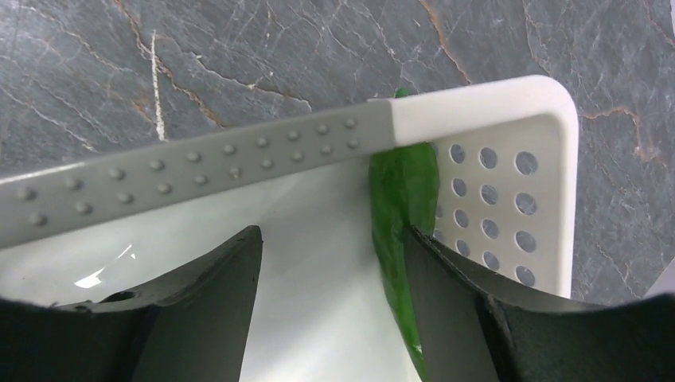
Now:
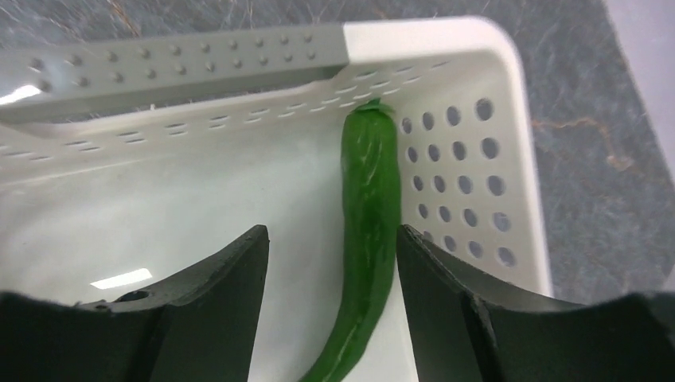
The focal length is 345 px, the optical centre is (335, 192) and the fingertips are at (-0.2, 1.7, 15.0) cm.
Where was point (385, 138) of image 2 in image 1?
[419, 161]
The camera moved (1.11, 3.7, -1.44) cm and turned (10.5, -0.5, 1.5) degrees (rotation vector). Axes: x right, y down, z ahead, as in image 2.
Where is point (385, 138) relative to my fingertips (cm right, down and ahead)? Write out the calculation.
Same point in image 1: (419, 161)
Lens distortion: small
Without the rotation = (419, 161) rotated by (-10.5, 0.5, -1.5) degrees = (422, 222)
Shift in y = 222 - 138 = 84 px
Pixels from centre = 222 - 192 = 30 px
Depth = (focal length * move down - pixels from centre * move ahead) / shift = (345 * 3.7 - 30 * (-1.44)) / 84 = (1276.5 - (-43.2)) / 84 = 1319.7 / 84 = 15.7 cm
Right of the camera = (x - centre x) * depth / focal length = (385 - 335) * 15.7 / 345 = 2.3 cm
Down from the camera = (y - centre y) * depth / focal length = (138 - 192) * 15.7 / 345 = -2.5 cm
From the fingertips = (right, down, depth) - fingertips = (2.3, -2.5, 15.7) - (-0.2, 1.7, 15.0) = (2.5, -4.2, 0.7) cm
Is that point where the fingertips would close? no
